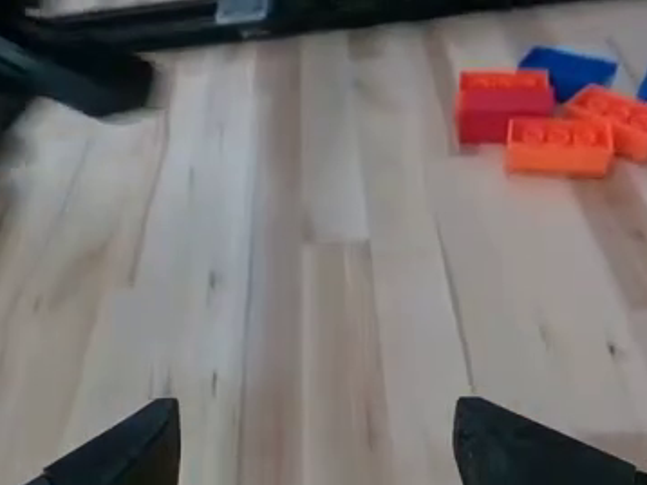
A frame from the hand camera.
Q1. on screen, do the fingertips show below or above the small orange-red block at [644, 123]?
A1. The fingertips appear below the small orange-red block at [644, 123] in the photo.

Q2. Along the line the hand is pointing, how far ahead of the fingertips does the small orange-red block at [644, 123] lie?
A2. 31.4 centimeters ahead.

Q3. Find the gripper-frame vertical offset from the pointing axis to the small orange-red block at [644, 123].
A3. Move 5.0 centimeters up.

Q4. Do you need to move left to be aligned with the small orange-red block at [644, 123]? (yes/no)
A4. no

